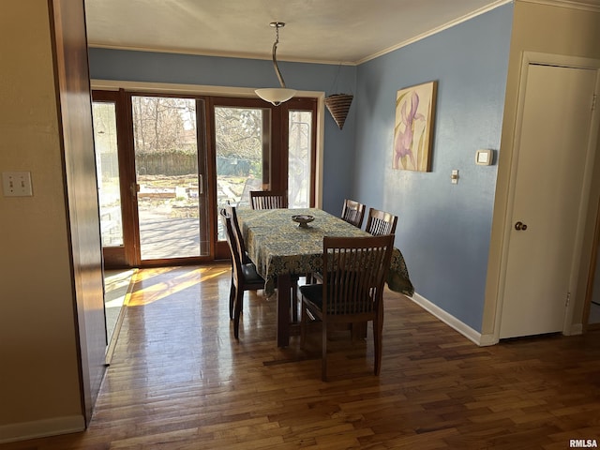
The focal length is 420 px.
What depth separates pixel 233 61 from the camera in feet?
15.6

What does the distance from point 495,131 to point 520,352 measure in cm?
163

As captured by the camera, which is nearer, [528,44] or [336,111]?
[528,44]

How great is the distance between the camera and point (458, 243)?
340 centimetres

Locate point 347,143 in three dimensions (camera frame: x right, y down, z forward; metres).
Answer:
(0.61, -1.04, 5.33)

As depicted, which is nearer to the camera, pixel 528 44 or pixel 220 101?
pixel 528 44

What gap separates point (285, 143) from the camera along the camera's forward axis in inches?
204

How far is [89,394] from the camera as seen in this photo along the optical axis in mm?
2258

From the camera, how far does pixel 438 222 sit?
12.1 feet

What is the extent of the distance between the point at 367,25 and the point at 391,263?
2096mm

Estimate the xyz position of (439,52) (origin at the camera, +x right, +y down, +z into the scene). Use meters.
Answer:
(1.20, -1.50, 3.59)

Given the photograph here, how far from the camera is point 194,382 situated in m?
2.59

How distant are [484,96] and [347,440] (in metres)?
2.52

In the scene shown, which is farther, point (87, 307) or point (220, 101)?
point (220, 101)

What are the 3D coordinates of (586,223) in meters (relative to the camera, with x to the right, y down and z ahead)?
(2.23, -0.01, 3.23)

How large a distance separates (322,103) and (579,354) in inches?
145

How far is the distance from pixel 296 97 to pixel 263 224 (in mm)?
2238

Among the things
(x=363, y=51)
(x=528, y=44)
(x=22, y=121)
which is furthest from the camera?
(x=363, y=51)

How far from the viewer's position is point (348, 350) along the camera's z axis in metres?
3.05

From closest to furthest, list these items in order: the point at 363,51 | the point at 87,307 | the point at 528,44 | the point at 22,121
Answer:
the point at 22,121, the point at 87,307, the point at 528,44, the point at 363,51

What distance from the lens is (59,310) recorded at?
2.06 m

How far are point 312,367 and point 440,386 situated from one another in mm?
817

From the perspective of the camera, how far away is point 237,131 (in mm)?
5027
